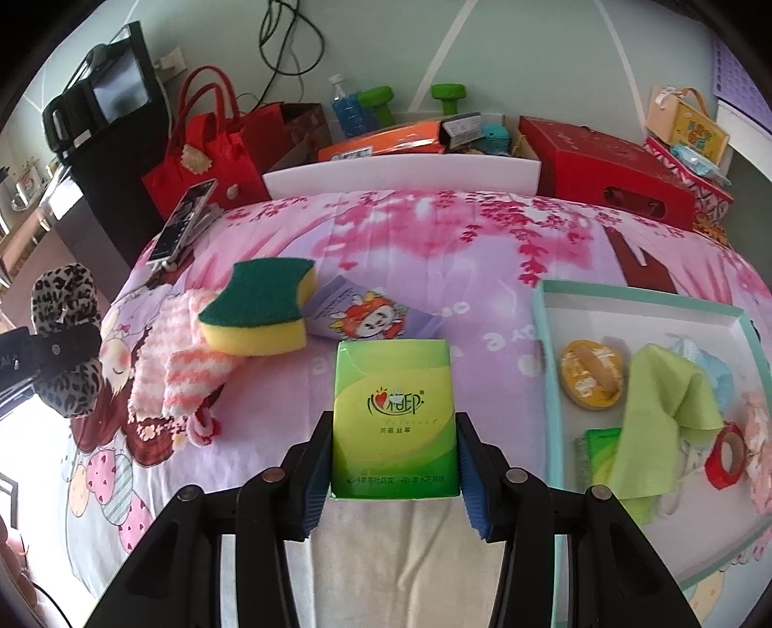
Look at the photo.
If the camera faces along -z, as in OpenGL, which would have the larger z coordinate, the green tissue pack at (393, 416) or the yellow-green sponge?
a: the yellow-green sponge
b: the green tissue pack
b
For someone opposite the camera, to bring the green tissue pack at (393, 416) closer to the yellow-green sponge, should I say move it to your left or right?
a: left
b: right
b
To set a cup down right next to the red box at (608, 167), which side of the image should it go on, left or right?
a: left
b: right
b
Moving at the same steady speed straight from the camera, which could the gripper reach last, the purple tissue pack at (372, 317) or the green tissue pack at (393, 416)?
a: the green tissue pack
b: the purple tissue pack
b
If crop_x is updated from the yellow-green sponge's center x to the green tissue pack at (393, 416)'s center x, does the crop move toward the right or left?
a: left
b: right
b
